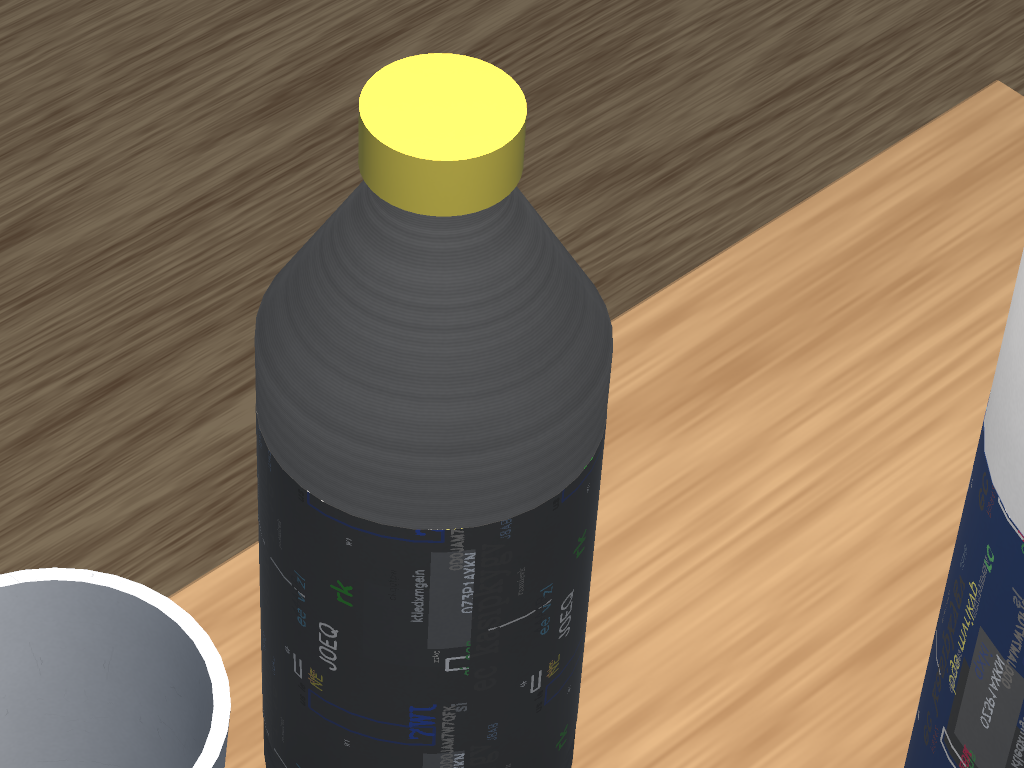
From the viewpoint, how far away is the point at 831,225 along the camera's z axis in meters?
0.782

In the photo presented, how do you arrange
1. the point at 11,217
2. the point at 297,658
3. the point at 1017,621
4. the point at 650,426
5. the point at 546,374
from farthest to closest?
the point at 11,217, the point at 650,426, the point at 297,658, the point at 546,374, the point at 1017,621

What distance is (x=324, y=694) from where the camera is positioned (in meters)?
0.593

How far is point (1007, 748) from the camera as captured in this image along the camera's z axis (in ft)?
1.716

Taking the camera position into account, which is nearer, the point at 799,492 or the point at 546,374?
the point at 546,374

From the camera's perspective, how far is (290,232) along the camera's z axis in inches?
72.98

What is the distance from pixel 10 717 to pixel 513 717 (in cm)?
10.6

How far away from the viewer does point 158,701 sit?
1.781 feet

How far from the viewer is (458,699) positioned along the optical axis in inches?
23.08

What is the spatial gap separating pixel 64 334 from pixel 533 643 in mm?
1229

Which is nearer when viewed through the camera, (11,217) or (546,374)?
(546,374)

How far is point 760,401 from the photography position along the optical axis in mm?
733

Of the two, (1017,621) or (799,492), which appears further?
(799,492)

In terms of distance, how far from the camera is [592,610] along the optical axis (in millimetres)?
682

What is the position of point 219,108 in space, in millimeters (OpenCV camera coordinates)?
(-194, -183, 1937)

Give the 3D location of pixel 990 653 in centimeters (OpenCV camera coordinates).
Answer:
(8.5, 4.8, 51.7)

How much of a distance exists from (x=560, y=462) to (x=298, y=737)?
10.0cm

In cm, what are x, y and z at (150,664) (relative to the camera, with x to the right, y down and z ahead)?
(-6.7, 5.2, 53.8)

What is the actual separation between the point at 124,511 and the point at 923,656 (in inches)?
41.40

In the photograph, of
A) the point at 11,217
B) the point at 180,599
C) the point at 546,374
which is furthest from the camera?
the point at 11,217

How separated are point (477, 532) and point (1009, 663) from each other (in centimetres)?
10.4

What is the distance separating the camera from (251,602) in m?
0.679

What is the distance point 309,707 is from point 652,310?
0.193m
